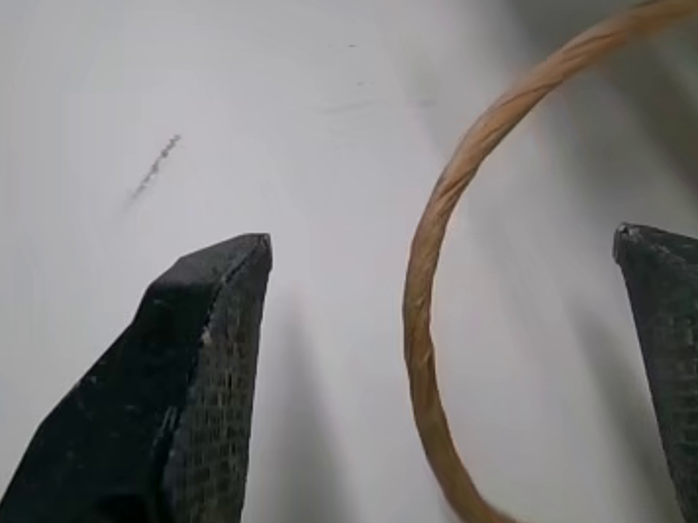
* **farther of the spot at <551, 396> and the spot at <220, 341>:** The spot at <551, 396>
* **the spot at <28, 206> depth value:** 146 mm
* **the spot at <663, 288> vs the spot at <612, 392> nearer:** The spot at <663, 288>
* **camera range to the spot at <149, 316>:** 78 mm
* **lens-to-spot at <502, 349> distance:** 137 mm
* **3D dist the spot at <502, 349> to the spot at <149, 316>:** 76 mm
